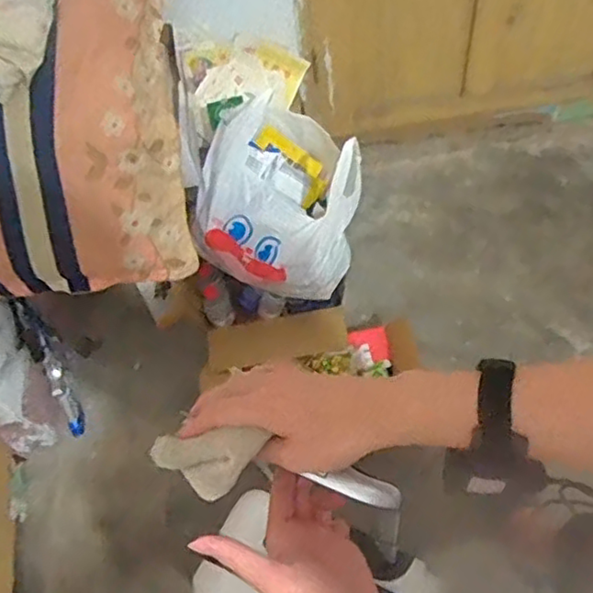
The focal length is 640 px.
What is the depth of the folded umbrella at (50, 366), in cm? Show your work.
Endpoints: (6, 298), (84, 432)
Physical span ≈ 35.4 cm
Span in pixels = √((84 − 6)² + (432 − 298)²) = 155 px
Distance from the camera = focal length × physical span / span in pixels = 640 × 35.4 / 155 = 146.2 cm
